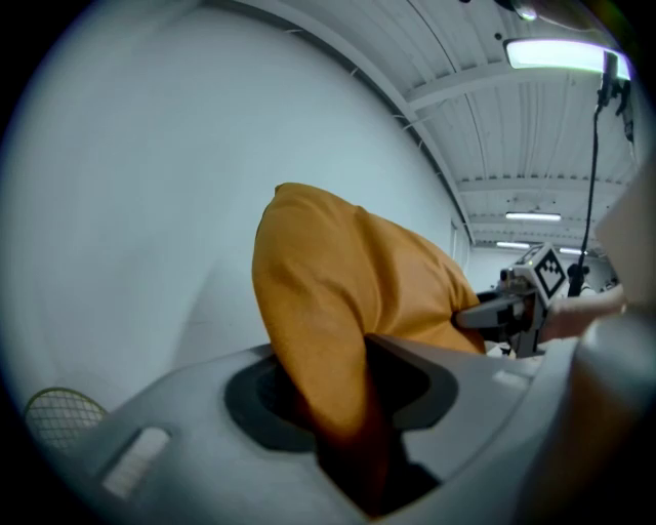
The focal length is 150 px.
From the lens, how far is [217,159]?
1.816 feet

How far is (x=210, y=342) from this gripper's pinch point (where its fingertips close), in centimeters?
79.6

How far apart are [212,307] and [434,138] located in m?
3.074

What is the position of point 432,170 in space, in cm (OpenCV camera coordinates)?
(180.2, -167.5, 231.1)

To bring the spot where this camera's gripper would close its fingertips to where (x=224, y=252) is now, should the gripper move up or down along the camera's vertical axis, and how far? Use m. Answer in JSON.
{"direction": "up", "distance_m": 0.096}

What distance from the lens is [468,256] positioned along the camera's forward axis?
542.9 centimetres

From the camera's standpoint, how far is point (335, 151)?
1050 millimetres

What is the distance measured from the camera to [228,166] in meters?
0.592

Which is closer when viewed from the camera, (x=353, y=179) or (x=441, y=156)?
(x=353, y=179)

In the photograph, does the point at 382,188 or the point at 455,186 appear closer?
the point at 382,188

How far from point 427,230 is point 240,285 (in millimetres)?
3000

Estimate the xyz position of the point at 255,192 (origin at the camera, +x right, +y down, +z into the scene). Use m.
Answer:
(-0.394, -0.355, 0.699)

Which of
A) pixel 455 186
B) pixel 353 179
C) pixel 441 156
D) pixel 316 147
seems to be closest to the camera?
pixel 316 147

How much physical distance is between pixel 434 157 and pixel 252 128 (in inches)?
108.60

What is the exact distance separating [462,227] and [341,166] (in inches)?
189.25

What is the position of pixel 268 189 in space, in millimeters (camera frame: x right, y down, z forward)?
(-347, -388, 742)

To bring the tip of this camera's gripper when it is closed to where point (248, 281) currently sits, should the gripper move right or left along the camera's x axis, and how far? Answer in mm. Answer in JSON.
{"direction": "left", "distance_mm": 421}

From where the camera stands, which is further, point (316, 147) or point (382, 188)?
point (382, 188)

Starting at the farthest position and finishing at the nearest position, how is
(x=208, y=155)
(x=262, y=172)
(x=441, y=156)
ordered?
(x=441, y=156) → (x=262, y=172) → (x=208, y=155)

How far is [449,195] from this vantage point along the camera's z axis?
2953mm

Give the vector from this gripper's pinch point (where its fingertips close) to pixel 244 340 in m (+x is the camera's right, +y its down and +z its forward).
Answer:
(-0.460, 0.349, 0.564)

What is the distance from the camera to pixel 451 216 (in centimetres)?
344.5

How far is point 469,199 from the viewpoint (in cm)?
260.2

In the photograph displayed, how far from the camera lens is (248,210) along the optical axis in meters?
0.682

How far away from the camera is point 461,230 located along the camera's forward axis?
13.126ft

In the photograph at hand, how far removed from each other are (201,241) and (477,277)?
25.657 ft

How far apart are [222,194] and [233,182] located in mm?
81
